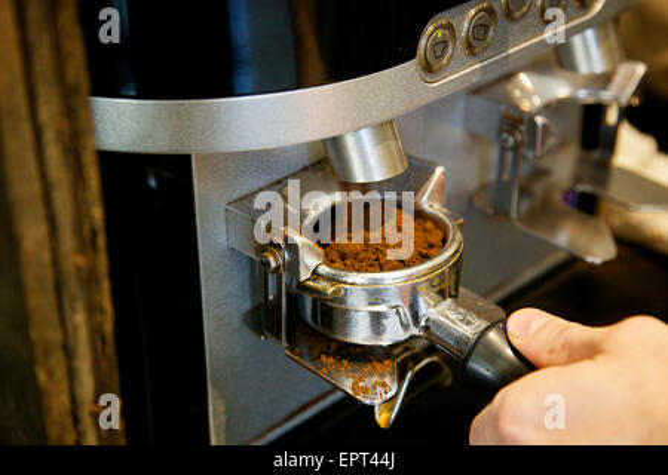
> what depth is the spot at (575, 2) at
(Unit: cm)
63.6 centimetres
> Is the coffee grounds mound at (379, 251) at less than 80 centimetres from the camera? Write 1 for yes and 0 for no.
1
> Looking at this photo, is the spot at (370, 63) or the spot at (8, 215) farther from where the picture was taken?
the spot at (370, 63)
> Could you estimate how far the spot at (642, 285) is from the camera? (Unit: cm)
77.3 centimetres
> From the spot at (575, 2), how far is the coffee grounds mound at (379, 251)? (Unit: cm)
15.4 centimetres
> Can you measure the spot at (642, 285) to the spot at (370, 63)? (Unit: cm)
30.1 centimetres
